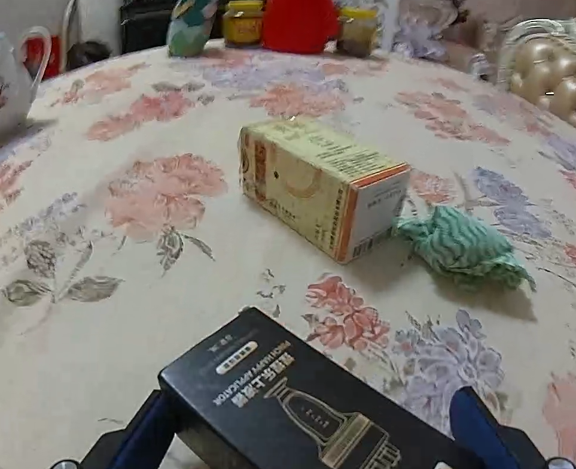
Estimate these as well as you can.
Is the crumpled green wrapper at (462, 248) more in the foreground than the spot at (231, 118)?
Yes.
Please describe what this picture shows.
The picture shows a black box between two dark gripper fingers over a table with a floral covering, with a small carton and a crumpled green item farther back.
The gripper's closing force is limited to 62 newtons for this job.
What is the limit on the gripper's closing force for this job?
The closing force is limited to 62 newtons.
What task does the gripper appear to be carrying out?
The gripper appears to be picking up or placing a black box at the table.
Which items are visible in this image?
A black box, a yellowish carton, a crumpled green striped item, and several background containers are visible on or around a floral-covered table.
